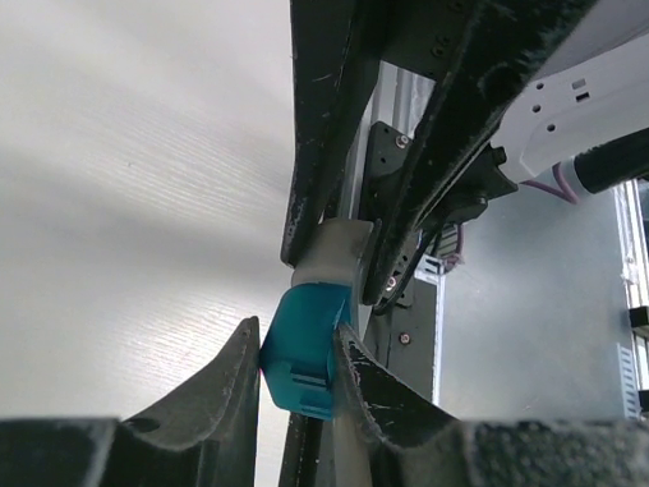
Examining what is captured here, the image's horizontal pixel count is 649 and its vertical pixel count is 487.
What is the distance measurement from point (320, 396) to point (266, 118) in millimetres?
380

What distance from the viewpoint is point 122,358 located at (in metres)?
0.332

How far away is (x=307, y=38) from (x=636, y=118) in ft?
1.024

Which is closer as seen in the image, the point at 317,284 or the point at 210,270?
the point at 317,284

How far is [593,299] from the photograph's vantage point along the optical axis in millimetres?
697

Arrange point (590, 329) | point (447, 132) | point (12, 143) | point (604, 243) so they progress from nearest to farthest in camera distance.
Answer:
point (447, 132)
point (12, 143)
point (590, 329)
point (604, 243)

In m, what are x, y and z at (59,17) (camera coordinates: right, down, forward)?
(-0.208, -0.177, 0.390)

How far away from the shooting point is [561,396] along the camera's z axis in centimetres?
58.7

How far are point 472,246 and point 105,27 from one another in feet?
1.408

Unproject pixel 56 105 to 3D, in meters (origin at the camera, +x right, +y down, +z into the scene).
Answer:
(-0.198, -0.102, 0.365)

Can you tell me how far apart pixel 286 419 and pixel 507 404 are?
270 millimetres

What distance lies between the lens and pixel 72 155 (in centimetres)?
36.0

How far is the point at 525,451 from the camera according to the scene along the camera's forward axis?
0.107 ft

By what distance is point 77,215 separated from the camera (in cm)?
34.7

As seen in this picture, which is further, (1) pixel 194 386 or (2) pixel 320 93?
(2) pixel 320 93

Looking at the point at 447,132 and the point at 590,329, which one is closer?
the point at 447,132

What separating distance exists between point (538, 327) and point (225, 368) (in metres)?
0.578

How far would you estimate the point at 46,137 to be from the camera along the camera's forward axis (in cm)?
35.4

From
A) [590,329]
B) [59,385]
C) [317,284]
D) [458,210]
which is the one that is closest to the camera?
[317,284]

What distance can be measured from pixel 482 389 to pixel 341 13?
1.561 ft

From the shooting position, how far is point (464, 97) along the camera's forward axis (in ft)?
0.393

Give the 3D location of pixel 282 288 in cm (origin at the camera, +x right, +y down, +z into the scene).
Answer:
(-3.6, 3.9, 42.6)

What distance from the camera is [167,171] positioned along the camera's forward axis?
40.0 centimetres
